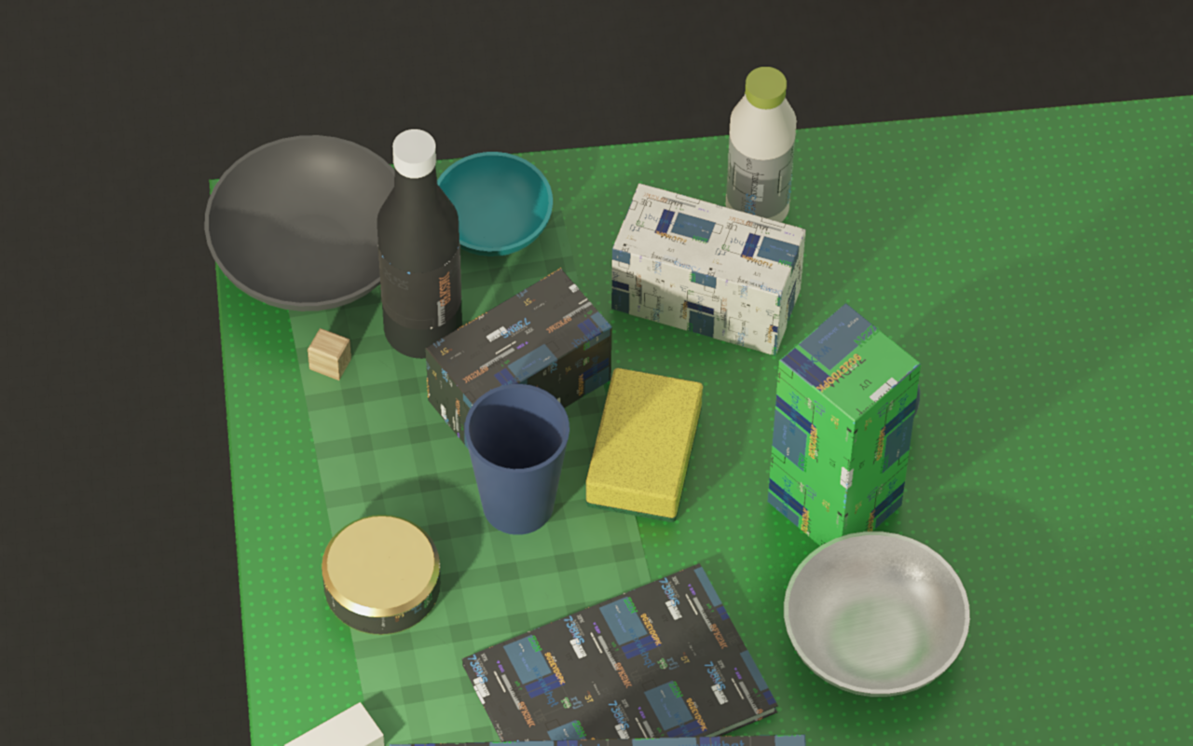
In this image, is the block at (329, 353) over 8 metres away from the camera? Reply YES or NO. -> NO
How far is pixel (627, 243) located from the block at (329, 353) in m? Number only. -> 0.24
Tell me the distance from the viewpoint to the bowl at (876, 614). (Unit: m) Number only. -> 2.99
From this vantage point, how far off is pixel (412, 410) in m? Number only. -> 3.09
